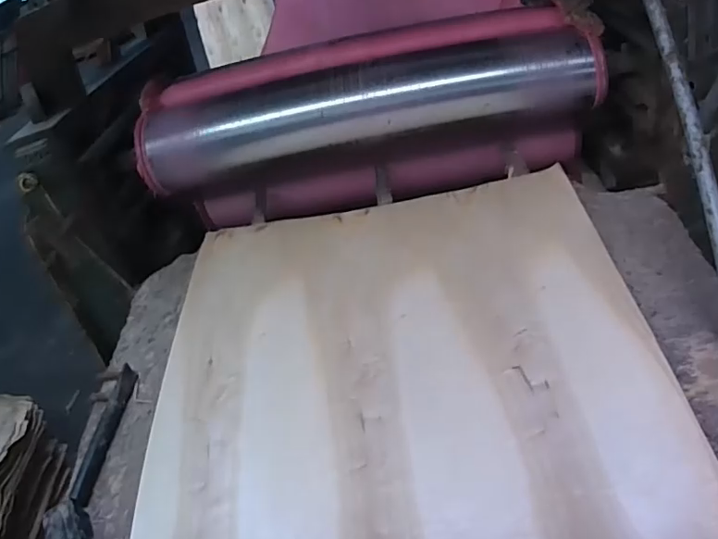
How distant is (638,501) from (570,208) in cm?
68.3

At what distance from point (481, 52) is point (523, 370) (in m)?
0.766

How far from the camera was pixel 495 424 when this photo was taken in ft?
2.610

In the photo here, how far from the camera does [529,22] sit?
48.84 inches

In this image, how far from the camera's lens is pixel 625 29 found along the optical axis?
1334mm

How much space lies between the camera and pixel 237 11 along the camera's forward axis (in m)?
4.668

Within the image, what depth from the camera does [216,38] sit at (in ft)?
15.735

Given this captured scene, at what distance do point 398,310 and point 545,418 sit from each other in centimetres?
37.2

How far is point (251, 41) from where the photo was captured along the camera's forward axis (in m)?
4.862

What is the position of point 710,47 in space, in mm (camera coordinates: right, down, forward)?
(738, -468, 972)

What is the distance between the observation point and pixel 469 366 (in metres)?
0.902

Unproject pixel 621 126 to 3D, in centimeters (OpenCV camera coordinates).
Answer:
(74.3, -40.3, 145.9)

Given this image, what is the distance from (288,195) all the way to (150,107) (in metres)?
0.435

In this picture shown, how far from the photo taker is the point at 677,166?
1141mm

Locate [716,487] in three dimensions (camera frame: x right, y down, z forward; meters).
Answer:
(0.458, 0.305, 0.607)

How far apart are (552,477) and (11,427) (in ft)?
4.257

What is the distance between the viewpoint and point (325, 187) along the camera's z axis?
4.772 feet
